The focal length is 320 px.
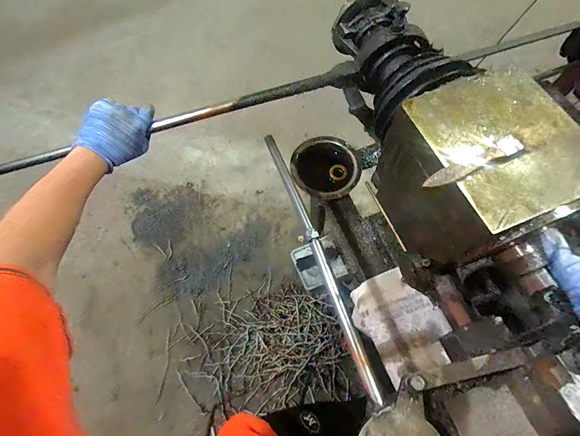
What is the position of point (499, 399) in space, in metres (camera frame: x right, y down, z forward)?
(0.236, 0.203, 0.370)

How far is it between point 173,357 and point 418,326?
3.322 feet

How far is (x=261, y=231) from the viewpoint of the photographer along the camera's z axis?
4.626 ft

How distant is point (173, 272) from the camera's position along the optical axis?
133.2 cm

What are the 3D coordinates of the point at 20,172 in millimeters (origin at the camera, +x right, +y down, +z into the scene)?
(-445, -75, 524)

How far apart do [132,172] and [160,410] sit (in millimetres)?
941

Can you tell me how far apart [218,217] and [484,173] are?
1.232m

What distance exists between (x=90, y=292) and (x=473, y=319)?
1371 mm

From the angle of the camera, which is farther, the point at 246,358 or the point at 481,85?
the point at 246,358

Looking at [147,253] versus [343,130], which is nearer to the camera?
[147,253]

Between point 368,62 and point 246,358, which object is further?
point 246,358

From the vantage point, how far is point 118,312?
4.219 feet

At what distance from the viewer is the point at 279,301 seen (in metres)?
1.268

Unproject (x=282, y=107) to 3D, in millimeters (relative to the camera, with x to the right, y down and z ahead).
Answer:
(-40, -577, 1634)

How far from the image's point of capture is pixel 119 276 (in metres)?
1.346

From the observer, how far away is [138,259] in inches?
53.93

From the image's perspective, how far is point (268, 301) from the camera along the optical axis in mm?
1274

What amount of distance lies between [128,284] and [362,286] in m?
1.088

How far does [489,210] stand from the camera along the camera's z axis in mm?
306

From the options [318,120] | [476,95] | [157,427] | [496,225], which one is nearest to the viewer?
[496,225]

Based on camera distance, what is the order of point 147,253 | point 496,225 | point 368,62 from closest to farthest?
point 496,225 < point 368,62 < point 147,253

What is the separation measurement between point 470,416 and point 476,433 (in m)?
0.015

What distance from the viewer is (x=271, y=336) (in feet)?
3.990
